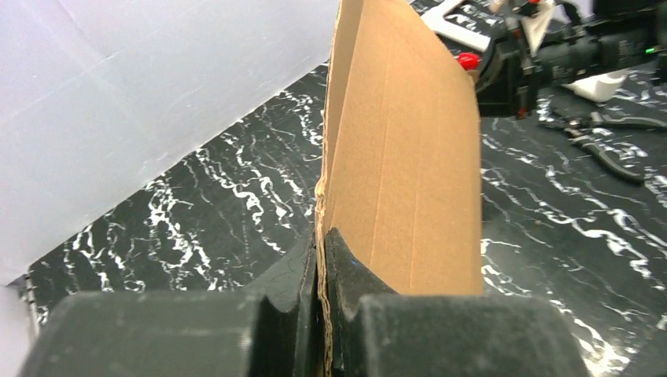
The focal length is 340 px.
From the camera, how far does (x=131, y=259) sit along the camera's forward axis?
22.99 inches

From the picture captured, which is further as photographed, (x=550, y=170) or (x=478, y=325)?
(x=550, y=170)

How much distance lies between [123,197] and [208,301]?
739 millimetres

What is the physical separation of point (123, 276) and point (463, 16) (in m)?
0.860

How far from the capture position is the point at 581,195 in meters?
0.484

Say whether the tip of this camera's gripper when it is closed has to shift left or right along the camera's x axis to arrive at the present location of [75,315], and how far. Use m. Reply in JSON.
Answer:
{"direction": "left", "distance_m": 0.022}

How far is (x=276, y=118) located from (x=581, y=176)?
53.6 cm

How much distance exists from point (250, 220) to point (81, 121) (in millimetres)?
314

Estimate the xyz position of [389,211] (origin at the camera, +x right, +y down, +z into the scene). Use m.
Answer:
(0.035, 0.011, 0.193)

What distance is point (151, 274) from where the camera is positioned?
56.0cm

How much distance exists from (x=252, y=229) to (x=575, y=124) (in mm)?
549

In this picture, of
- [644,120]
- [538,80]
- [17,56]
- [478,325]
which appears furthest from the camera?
[644,120]

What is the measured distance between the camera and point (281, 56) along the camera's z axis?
69.8cm

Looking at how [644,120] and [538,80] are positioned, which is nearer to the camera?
[538,80]

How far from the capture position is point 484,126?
1.915 ft

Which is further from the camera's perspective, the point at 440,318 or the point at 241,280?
the point at 241,280

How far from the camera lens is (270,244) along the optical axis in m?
0.545

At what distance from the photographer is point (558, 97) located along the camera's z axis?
1.906 ft

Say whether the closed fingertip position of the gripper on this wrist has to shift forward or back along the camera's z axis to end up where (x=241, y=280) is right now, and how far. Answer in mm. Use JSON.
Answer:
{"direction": "forward", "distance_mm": 373}

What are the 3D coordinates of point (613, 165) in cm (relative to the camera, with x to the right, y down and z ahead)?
(41.8, -3.9, 49.0)

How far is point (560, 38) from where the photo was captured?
0.346m

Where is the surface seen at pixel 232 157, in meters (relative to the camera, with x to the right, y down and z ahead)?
(-0.186, -0.067, 0.665)

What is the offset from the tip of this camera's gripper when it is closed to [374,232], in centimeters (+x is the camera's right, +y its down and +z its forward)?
(2.7, 0.4, 2.8)

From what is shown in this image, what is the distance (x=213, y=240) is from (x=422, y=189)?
434mm

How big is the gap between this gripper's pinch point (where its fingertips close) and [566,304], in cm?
41.8

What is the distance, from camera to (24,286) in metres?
0.611

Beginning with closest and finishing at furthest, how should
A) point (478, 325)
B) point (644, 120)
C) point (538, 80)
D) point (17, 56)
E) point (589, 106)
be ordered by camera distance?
point (478, 325) < point (538, 80) < point (17, 56) < point (644, 120) < point (589, 106)
